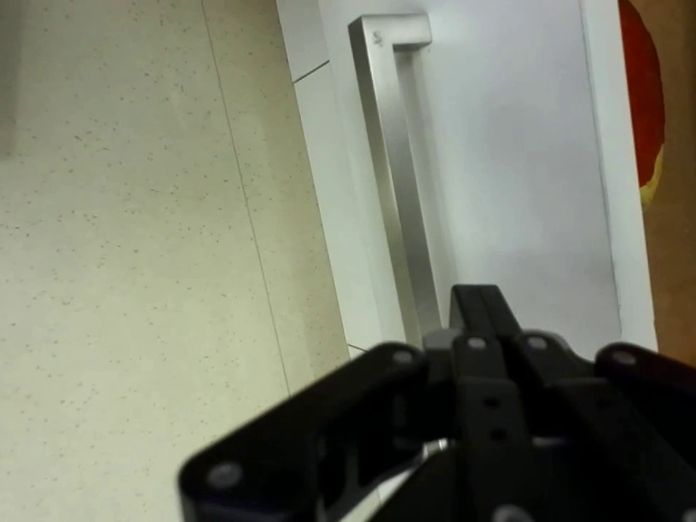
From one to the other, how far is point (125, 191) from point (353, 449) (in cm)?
85.1

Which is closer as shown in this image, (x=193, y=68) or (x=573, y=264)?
(x=573, y=264)

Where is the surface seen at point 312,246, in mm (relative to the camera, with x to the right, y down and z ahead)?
(-65, -28, 1009)

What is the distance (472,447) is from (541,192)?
135 mm

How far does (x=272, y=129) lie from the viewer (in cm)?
98.0

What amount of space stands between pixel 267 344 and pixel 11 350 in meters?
0.39

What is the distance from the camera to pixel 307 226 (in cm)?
100.5

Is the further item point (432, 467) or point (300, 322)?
point (300, 322)

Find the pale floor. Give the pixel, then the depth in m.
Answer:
[90, 254], 0.850 m

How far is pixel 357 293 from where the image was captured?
3.186 ft

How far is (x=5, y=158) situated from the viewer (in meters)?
0.80

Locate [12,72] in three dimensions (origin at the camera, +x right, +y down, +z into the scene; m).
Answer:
(-0.480, -0.271, 0.795)

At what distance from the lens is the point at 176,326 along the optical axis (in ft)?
2.96

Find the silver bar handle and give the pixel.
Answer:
(396, 174)

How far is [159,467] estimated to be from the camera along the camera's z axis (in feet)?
2.96

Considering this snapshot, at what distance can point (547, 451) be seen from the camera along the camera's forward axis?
0.09 metres

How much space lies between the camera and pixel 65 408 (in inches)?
33.48

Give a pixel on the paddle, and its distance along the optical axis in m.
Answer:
(643,93), 0.363 m

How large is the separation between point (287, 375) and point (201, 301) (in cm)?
21.3
